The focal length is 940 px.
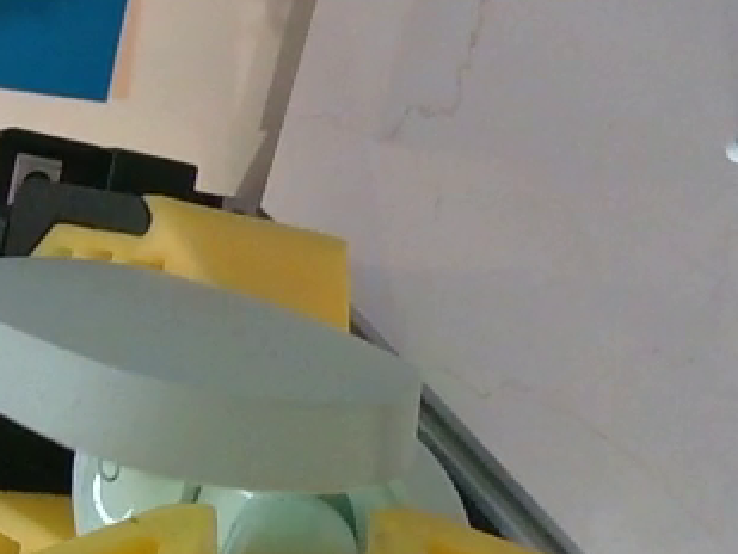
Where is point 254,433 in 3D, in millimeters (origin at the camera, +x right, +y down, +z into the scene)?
(-11, 15, 91)

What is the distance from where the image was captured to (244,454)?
0.091 meters

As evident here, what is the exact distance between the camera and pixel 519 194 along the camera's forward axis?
50.2 cm

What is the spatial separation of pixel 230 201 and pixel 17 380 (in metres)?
0.725

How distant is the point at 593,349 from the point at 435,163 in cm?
16.2

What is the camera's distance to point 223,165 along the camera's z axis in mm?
791

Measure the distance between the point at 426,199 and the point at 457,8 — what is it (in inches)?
4.54

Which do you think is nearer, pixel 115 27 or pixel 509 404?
pixel 509 404

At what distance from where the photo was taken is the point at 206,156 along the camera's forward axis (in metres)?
0.779

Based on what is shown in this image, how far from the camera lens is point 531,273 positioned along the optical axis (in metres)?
0.494

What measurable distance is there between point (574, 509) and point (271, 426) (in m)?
0.399

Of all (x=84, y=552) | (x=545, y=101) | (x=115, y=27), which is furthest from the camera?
(x=115, y=27)

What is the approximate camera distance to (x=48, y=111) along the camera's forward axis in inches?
27.30

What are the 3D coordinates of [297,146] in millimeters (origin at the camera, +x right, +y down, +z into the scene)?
(-56, -100, 712)

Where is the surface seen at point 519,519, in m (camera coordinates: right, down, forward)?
(0.075, 0.123, 0.496)

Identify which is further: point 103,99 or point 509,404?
point 103,99

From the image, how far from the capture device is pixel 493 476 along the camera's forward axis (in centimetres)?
51.5

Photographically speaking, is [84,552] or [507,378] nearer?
[84,552]

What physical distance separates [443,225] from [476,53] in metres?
0.101

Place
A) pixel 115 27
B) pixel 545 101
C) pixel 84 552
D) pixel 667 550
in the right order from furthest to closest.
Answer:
pixel 115 27 > pixel 545 101 > pixel 667 550 > pixel 84 552

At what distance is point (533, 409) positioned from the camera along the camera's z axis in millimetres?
489

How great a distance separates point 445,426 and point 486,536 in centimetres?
47.0

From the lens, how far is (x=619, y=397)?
0.443 m
